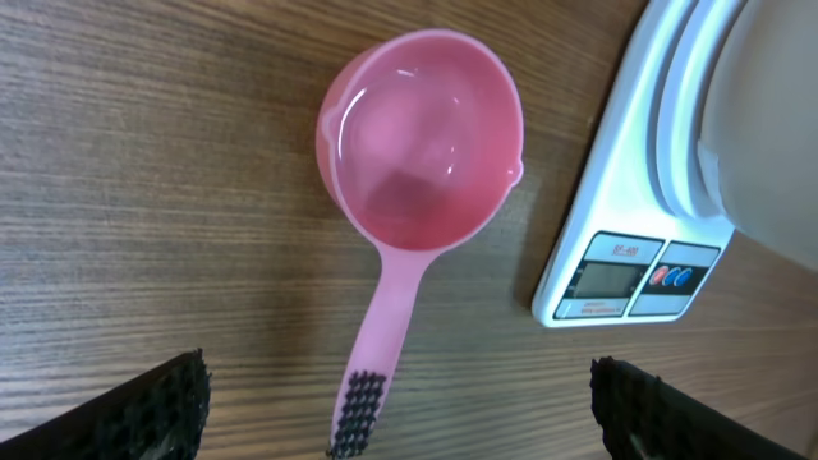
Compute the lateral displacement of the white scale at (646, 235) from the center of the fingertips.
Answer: Something like 132 mm right.
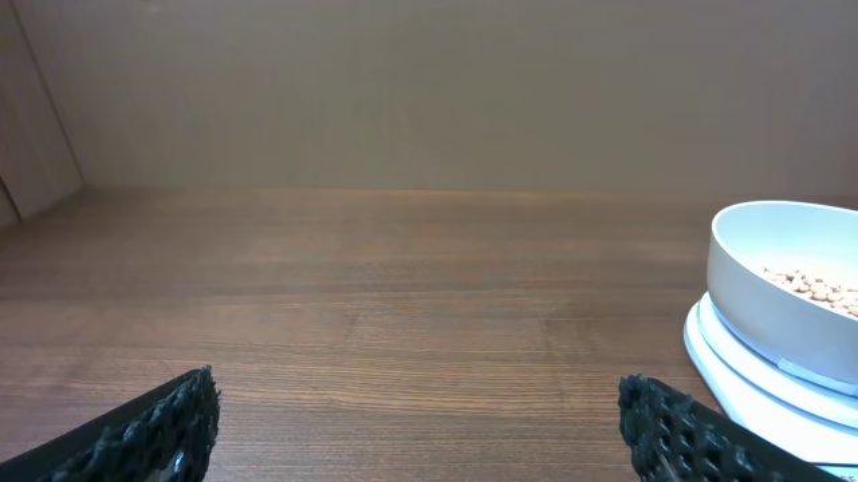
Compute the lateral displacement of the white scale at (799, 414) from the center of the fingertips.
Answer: Something like 226 mm right.
